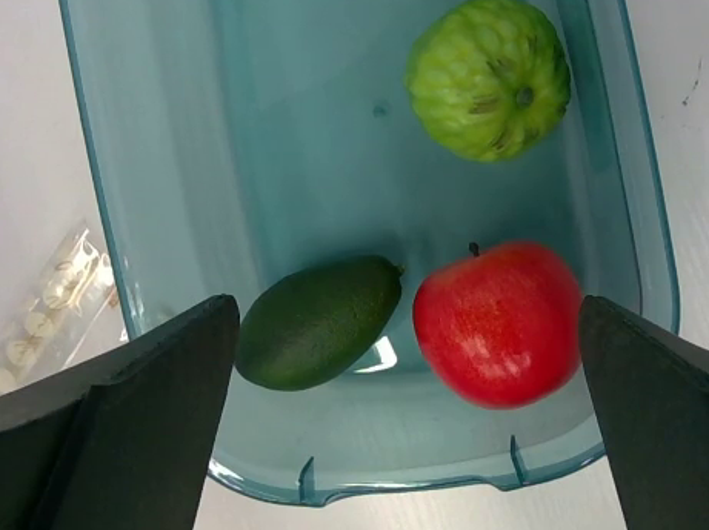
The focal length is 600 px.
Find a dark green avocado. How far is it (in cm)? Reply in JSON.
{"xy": [317, 323], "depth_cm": 29.8}
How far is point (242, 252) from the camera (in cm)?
36.7
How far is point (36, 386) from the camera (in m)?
0.092
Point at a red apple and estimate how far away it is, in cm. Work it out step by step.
Position in the image: (499, 323)
Edges: (426, 360), (582, 295)
Size in the image = √((582 - 426)² + (360 - 295)²) = 169 px
Physical size ≈ 7.6 cm
Depth = focal length × physical size / size in the image = 600 × 7.6 / 169 = 27.0 cm
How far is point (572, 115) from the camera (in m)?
0.312
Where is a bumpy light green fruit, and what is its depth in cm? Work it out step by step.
Position in the image: (491, 77)
Edges: (422, 124), (555, 35)
Size in the image = √((555 - 422)² + (124 - 35)²) = 160 px
Physical size ≈ 7.0 cm
Depth = focal length × physical size / size in the image = 600 × 7.0 / 160 = 26.2 cm
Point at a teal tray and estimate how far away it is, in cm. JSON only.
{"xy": [629, 134], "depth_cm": 23.4}
